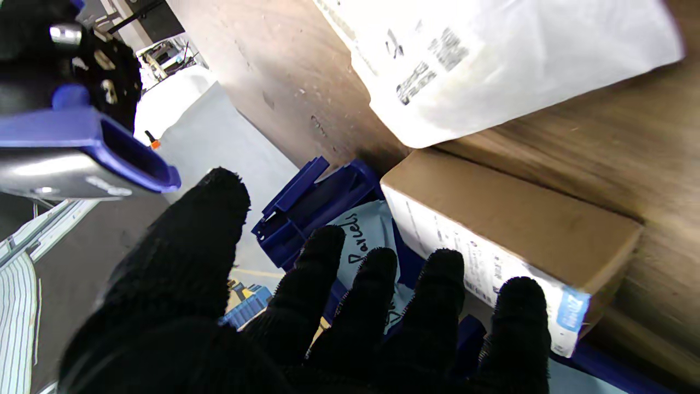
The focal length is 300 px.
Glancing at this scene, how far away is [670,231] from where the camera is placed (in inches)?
4.71

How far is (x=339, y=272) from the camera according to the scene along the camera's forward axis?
311mm

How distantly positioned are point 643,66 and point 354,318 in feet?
0.40

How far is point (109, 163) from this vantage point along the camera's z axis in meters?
0.13

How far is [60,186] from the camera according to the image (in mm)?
139

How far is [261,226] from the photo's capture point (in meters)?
0.32

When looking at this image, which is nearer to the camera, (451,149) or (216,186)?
(216,186)

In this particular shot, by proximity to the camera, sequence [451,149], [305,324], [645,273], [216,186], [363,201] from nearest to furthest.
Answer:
[216,186] < [305,324] < [645,273] < [451,149] < [363,201]

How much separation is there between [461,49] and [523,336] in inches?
4.06

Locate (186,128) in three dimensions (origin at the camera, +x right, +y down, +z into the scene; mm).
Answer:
(-477, -235, 949)

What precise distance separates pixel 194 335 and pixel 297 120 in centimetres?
42.7

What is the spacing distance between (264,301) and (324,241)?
531 millimetres

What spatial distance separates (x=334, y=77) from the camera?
0.875 ft

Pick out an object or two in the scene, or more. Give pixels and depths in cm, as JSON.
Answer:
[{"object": "blue crate", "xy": [307, 202], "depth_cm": 32.9}, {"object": "white poly mailer", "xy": [493, 59], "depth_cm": 10.1}, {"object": "blue-and-black scanner", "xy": [82, 143], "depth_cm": 12.3}, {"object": "wooden counter", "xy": [285, 70], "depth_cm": 35.3}, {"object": "handwritten paper label", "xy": [363, 235], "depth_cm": 31.7}, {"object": "small cardboard box", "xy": [508, 231], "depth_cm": 15.0}]

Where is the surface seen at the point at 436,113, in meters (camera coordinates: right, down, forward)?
(0.049, -0.044, 0.146)

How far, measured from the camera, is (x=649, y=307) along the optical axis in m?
0.15

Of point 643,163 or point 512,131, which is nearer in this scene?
point 643,163

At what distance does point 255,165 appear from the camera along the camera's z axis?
0.85m
